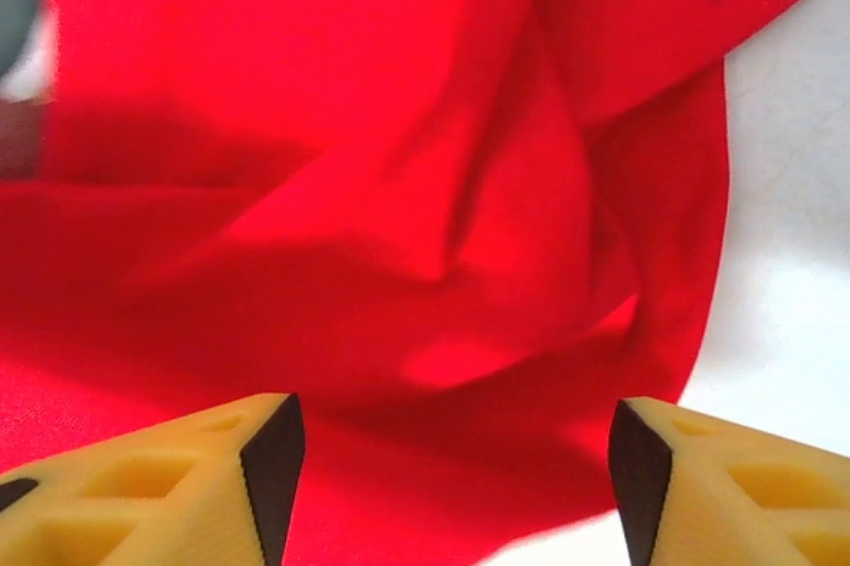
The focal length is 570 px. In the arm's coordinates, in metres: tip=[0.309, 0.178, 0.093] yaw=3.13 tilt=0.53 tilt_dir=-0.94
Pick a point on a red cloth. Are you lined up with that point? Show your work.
Red cloth: at (386, 135)
Where the gripper would land: (525, 343)
Gap right in the picture ≈ -0.031 m
Gap up in the picture ≈ 0.052 m
Picture right, in the arm's axes = (cos(yaw), sin(yaw)) = (cos(3.13), sin(3.13)) = (-1.000, 0.012)
Picture up, in the arm's axes = (-sin(yaw), cos(yaw)) = (-0.012, -1.000)
Move = gap right × picture right + gap up × picture up = -0.031 × (-1.000, 0.012) + 0.052 × (-0.012, -1.000) = (0.030, -0.052) m
New position = tip + move = (0.309, 0.178) + (0.030, -0.052) = (0.339, 0.126) m
Length of the move = √(0.030² + (-0.052)²) = 0.060 m
Lined up (within 0.02 m)? 0.060 ≥ 0.02, so no
